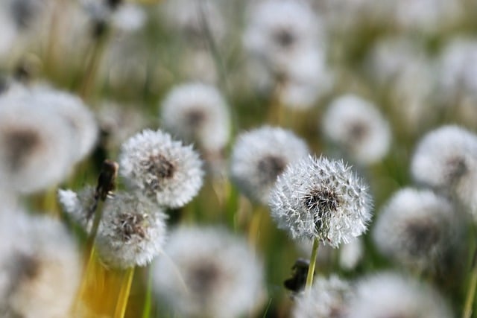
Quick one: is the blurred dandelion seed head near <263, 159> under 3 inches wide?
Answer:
Yes.
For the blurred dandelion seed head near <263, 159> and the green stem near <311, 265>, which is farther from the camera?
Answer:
The blurred dandelion seed head.
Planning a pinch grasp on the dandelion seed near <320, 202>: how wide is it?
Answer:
1.8 inches.
